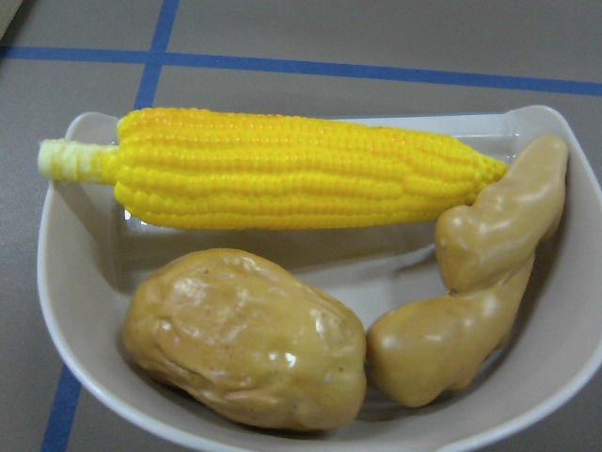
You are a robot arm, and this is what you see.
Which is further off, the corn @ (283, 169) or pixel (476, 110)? pixel (476, 110)
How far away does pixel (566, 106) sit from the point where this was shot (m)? 0.250 metres
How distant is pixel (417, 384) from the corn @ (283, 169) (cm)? 8.9 centimetres
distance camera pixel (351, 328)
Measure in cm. 14.3 centimetres
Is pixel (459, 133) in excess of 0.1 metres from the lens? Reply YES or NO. YES
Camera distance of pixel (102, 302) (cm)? 17.7 centimetres
